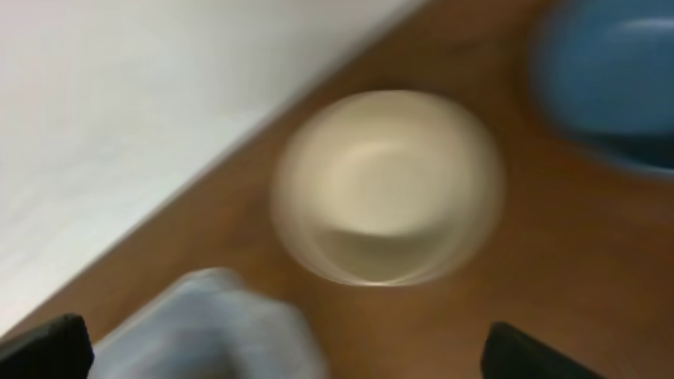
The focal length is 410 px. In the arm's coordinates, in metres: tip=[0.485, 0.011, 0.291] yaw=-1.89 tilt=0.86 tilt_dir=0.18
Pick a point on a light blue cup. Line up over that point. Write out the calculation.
Light blue cup: at (611, 56)
Where the gripper would land: (452, 335)
Error right in the picture ≈ 0.146 m
Error up in the picture ≈ 0.220 m
Picture right, in the arm's axes = (cos(yaw), sin(yaw)) = (cos(-1.89), sin(-1.89)) = (-0.314, -0.949)
Picture up, in the arm's axes = (-sin(yaw), cos(yaw)) = (0.949, -0.314)
Move = error right * picture right + error up * picture up = 0.146 * (-0.314, -0.949) + 0.220 * (0.949, -0.314) = (0.163, -0.208) m
New position = tip + move = (0.485, 0.011) + (0.163, -0.208) = (0.648, -0.197) m
Length of the move = sqrt(0.163^2 + (-0.208)^2) = 0.264 m
Lined up before the move (within 0.02 m)? 0.264 >= 0.02, so no
